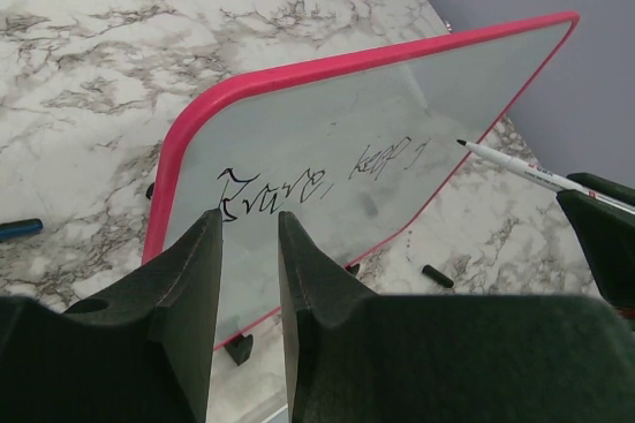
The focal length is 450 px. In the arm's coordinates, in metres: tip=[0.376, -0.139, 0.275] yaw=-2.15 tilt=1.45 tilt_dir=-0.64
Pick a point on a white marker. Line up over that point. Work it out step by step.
White marker: at (531, 171)
Going straight down, the gripper lands at: (113, 349)
Gap right in the image ≈ 0.202 m
Gap up in the image ≈ 0.083 m
Image right, in the arm's axes = (cos(yaw), sin(yaw)) = (cos(-2.15), sin(-2.15)) = (-0.547, -0.837)
Image up, in the arm's axes = (-sin(yaw), cos(yaw)) = (0.837, -0.547)
Move = gap right × image right + gap up × image up = 0.202 × (-0.547, -0.837) + 0.083 × (0.837, -0.547) = (-0.041, -0.214) m
Target = tip + move = (0.376, -0.139) + (-0.041, -0.214) = (0.335, -0.353) m
Distance to move = √((-0.041)² + (-0.214)²) = 0.218 m
Lined up before moving (within 0.02 m)? 0.218 ≥ 0.02, so no
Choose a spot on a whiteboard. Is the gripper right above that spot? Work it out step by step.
Whiteboard: at (341, 142)
Going straight down, the gripper lands at: (113, 349)
Gap right in the image ≈ 0.059 m
Gap up in the image ≈ 0.064 m
Image right, in the arm's axes = (cos(yaw), sin(yaw)) = (cos(-2.15), sin(-2.15)) = (-0.547, -0.837)
Image up, in the arm's axes = (-sin(yaw), cos(yaw)) = (0.837, -0.547)
Move = gap right × image right + gap up × image up = 0.059 × (-0.547, -0.837) + 0.064 × (0.837, -0.547) = (0.021, -0.084) m
Target = tip + move = (0.376, -0.139) + (0.021, -0.084) = (0.397, -0.223) m
Distance to move = √(0.021² + (-0.084)²) = 0.087 m
Lined up (within 0.02 m)? 0.087 ≥ 0.02, so no
